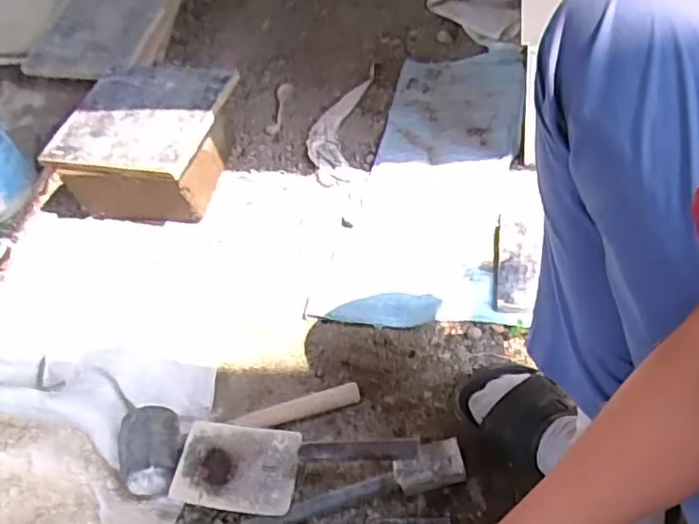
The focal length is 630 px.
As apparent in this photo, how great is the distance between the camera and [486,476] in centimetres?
70.7

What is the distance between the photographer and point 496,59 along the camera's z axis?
117.8 centimetres

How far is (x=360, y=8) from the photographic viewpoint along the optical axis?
4.466 ft

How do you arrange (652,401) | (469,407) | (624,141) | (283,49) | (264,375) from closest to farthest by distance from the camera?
1. (652,401)
2. (624,141)
3. (469,407)
4. (264,375)
5. (283,49)

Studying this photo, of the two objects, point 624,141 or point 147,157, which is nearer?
point 624,141

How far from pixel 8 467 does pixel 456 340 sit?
22.94 inches

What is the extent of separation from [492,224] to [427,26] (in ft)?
1.86

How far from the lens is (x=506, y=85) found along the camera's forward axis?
111.9cm

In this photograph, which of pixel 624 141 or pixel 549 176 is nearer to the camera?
pixel 624 141

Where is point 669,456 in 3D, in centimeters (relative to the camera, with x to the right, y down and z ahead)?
(19.9, 12.0, 35.8)

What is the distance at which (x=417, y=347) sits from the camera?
2.774 ft

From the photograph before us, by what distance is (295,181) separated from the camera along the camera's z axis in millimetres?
1090

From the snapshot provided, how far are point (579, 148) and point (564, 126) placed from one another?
3.0cm

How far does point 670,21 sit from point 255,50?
1027 millimetres

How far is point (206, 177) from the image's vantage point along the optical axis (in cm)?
107.6

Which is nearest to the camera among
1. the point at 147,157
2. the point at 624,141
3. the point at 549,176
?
the point at 624,141

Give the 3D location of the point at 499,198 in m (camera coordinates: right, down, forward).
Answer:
(0.228, -0.095, 0.935)

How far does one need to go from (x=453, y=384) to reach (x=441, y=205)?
311 mm

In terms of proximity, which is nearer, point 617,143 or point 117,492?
point 617,143

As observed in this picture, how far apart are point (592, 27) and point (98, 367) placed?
2.473 feet

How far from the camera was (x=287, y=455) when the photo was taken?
0.75 m

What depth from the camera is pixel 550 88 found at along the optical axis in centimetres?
46.5

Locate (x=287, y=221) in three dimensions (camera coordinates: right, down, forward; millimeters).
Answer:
(-97, -64, 1069)
